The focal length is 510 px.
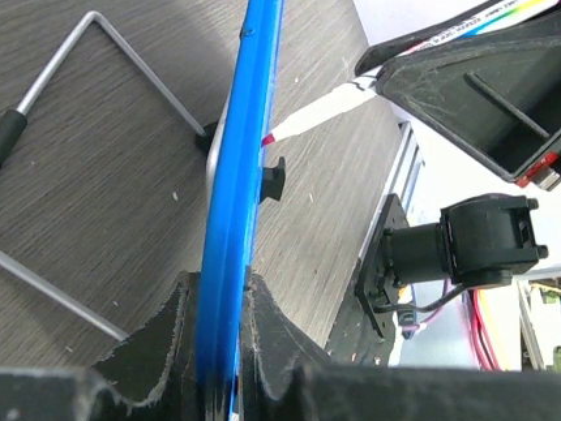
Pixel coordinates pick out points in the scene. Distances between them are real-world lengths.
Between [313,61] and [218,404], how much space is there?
0.48m

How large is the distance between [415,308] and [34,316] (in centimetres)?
46.2

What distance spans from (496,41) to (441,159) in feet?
2.19

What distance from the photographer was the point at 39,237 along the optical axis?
215 millimetres

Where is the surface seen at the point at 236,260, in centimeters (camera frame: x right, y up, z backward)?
(-0.8, -0.9, -9.3)

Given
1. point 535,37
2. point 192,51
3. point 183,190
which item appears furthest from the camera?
point 192,51

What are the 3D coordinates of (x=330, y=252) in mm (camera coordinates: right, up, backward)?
(46, -39, -482)

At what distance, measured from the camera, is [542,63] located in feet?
0.69

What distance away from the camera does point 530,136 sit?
0.22 m

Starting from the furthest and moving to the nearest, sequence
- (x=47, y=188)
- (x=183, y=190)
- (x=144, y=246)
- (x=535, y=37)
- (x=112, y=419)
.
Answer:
1. (x=183, y=190)
2. (x=144, y=246)
3. (x=47, y=188)
4. (x=535, y=37)
5. (x=112, y=419)

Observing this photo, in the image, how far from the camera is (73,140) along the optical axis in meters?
0.24

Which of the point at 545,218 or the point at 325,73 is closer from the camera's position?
the point at 545,218

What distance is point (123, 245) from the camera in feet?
0.85

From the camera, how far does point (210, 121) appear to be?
1.160 feet

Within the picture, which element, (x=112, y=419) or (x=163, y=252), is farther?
(x=163, y=252)

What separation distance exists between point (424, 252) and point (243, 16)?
297mm

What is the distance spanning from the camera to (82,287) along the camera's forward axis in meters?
0.23

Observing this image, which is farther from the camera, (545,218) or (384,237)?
(384,237)

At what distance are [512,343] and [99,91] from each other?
41.67 inches

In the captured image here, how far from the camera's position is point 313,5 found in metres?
0.57

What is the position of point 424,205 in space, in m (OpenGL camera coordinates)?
(0.220, 0.008, -0.815)

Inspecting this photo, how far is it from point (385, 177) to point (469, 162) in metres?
0.23

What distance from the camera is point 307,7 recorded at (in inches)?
21.90
